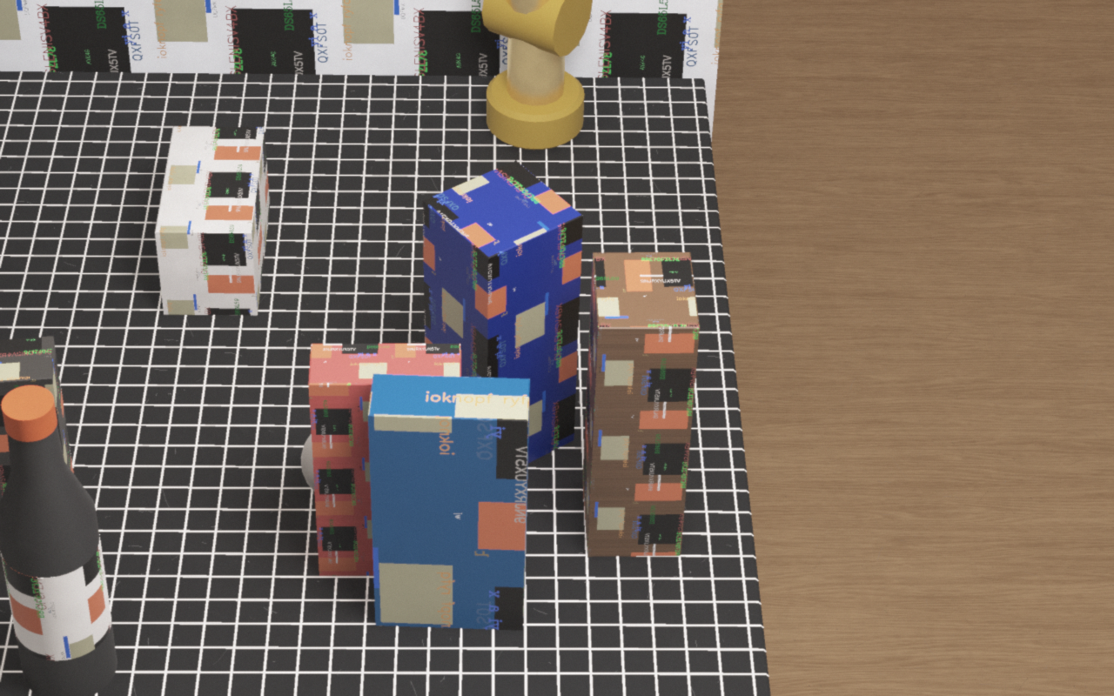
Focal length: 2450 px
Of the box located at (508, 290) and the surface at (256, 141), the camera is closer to the box located at (508, 290).
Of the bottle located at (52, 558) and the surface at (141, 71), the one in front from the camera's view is the bottle located at (52, 558).
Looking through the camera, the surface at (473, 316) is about 1.62 metres away.
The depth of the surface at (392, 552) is 1.56 metres.
